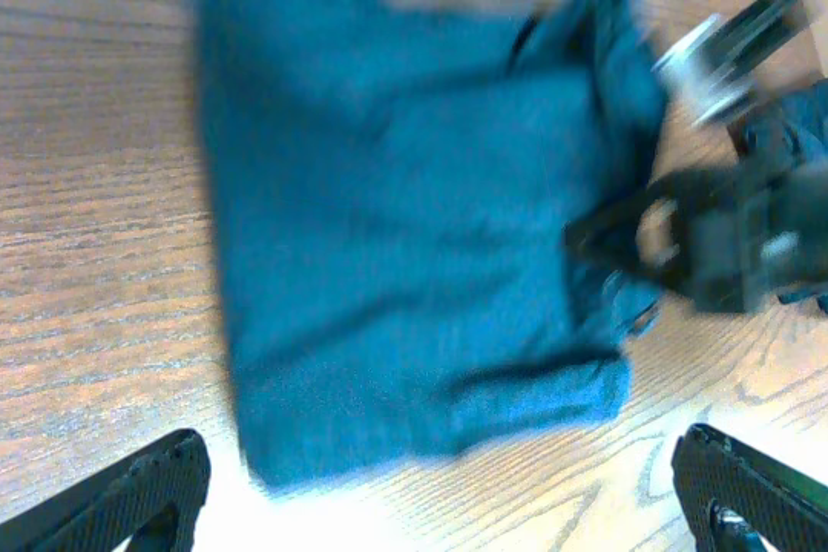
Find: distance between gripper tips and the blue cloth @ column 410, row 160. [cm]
~27.6 cm

